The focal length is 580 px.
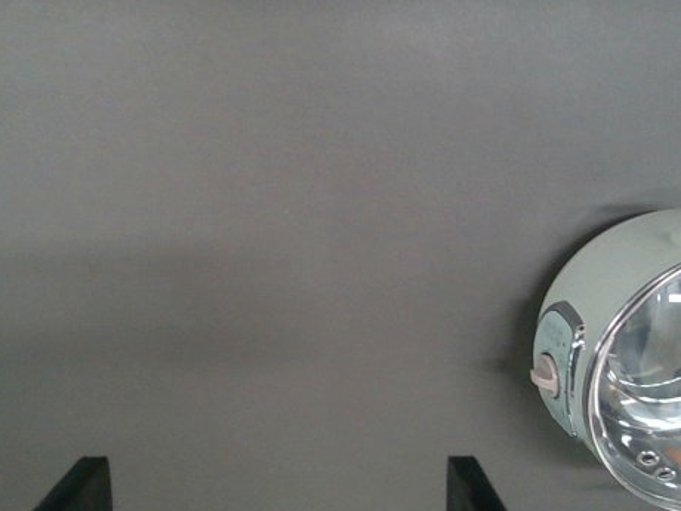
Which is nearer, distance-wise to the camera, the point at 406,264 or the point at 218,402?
the point at 406,264

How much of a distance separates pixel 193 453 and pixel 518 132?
0.48m

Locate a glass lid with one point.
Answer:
[680,362]

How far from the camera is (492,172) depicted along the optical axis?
1.811 feet

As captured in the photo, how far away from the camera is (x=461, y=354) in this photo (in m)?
0.60

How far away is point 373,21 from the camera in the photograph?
0.52 metres

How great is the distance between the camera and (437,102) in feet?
1.75

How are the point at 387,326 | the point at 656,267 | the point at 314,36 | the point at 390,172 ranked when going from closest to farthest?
the point at 656,267
the point at 314,36
the point at 390,172
the point at 387,326

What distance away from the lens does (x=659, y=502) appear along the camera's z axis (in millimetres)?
488

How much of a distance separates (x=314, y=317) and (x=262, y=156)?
0.561ft

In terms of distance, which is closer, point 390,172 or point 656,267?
point 656,267

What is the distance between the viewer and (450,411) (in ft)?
2.04

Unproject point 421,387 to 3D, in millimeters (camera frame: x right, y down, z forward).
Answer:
(85, 141, 612)

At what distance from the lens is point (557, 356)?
19.63 inches

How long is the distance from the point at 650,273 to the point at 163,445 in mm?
513

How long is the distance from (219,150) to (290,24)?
0.13 meters

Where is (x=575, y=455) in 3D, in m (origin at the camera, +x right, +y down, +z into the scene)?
(0.258, 0.220, 0.637)

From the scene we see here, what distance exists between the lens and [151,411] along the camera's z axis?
0.62 m
